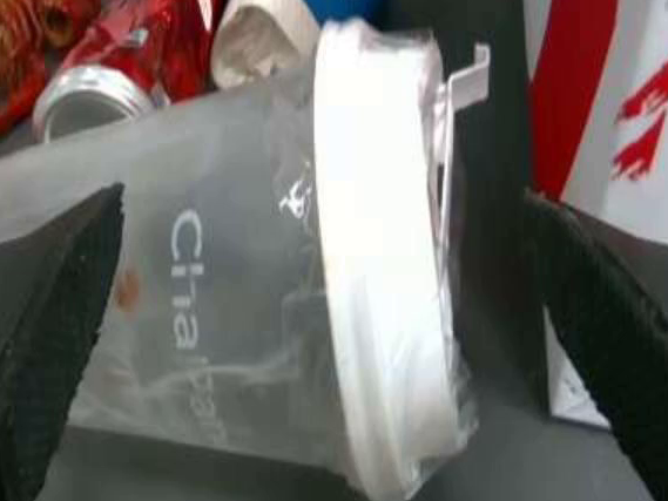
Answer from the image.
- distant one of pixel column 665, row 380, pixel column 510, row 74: Pixel column 510, row 74
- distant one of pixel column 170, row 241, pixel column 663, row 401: Pixel column 170, row 241
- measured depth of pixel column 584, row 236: 113 mm
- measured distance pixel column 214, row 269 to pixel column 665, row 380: 87 mm
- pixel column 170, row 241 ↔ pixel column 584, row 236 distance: 88 mm
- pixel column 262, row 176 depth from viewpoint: 127 mm
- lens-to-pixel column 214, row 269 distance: 130 mm
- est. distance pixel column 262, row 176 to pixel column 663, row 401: 80 mm
